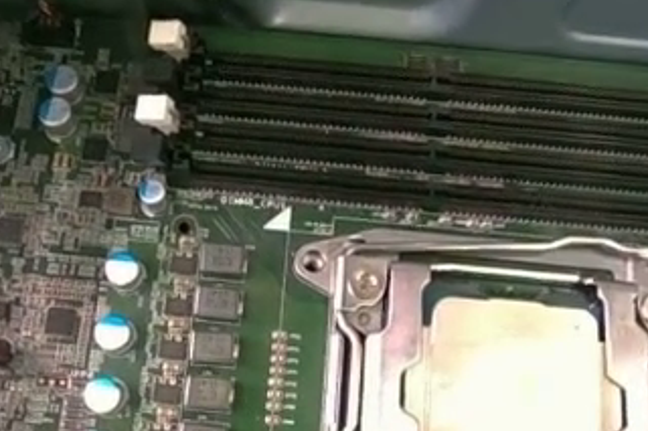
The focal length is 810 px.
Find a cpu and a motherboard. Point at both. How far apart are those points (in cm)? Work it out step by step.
Cpu: at (511, 393), depth ~ 17.9 cm
Motherboard: at (23, 324), depth ~ 19.0 cm
Gap across the image ~ 11.3 cm
Depth gap = 19.0 - 17.9 = 1.1 cm
Total distance = sqrt(gap across the image**2 + depth gap**2) = sqrt(11.3**2 + 1.1**2) = 11.4 cm
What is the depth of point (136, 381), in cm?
18.6
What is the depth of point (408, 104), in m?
0.21
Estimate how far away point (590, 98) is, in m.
0.21
